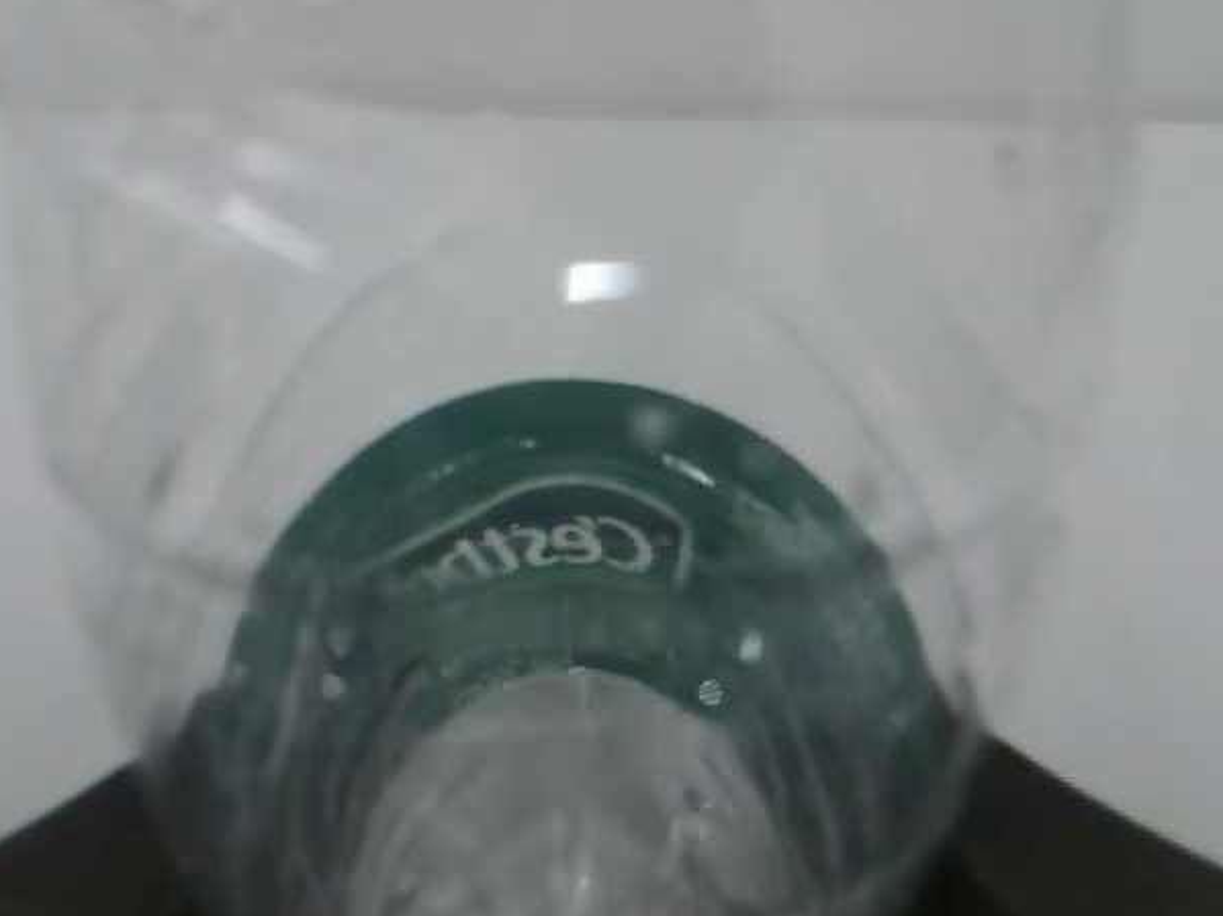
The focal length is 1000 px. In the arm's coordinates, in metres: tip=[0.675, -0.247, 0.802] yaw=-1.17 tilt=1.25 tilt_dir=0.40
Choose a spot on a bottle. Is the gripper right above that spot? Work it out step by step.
Bottle: at (643, 217)
Going straight down, the gripper lands at: (563, 790)
Error right in the image ≈ 0.029 m
Error up in the image ≈ 0.196 m
Image right, in the arm's axes = (cos(yaw), sin(yaw)) = (cos(-1.17), sin(-1.17)) = (0.390, -0.921)
Image up, in the arm's axes = (-sin(yaw), cos(yaw)) = (0.921, 0.390)
Move = error right × image right + error up × image up = 0.029 × (0.390, -0.921) + 0.196 × (0.921, 0.390) = (0.192, 0.050) m
Target = tip + move = (0.675, -0.247) + (0.192, 0.050) = (0.867, -0.197) m
Length of the move = √(0.192² + 0.050²) = 0.198 m
Lined up (within 0.02 m)? 0.198 ≥ 0.02, so no
